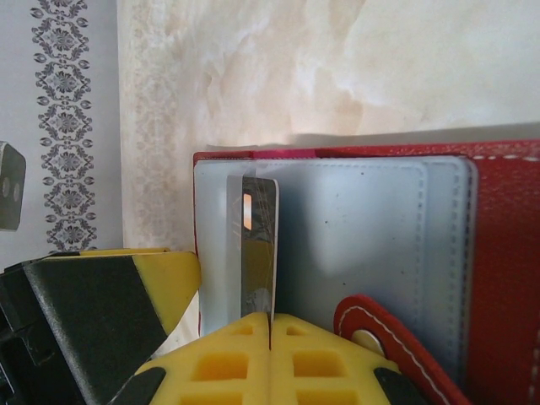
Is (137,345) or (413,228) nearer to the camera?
(413,228)

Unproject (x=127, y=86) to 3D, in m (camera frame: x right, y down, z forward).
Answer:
(-0.175, -0.147, 0.406)

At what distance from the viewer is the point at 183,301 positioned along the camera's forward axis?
0.469 feet

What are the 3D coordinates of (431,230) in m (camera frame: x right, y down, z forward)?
(0.031, 0.005, 0.063)

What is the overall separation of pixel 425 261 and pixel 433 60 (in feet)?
0.132

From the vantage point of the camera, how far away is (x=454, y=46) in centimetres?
6.2

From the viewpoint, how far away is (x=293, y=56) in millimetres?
106

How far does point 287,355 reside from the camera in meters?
0.068

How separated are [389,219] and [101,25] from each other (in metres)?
0.589

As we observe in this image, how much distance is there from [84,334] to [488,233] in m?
0.129

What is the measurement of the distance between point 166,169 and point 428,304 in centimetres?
22.6

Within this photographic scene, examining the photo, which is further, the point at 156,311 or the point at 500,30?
the point at 156,311

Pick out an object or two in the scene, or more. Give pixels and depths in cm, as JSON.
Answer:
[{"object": "thin flat dark rectangular card", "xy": [258, 245], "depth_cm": 10.3}, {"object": "small red leather-like folding wallet", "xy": [506, 245], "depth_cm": 5.3}]

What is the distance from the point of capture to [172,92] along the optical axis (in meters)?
0.231

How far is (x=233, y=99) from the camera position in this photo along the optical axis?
0.479ft

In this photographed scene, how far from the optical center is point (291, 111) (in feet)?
0.357

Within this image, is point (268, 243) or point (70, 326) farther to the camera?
point (70, 326)

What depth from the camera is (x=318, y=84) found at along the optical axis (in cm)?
9.6
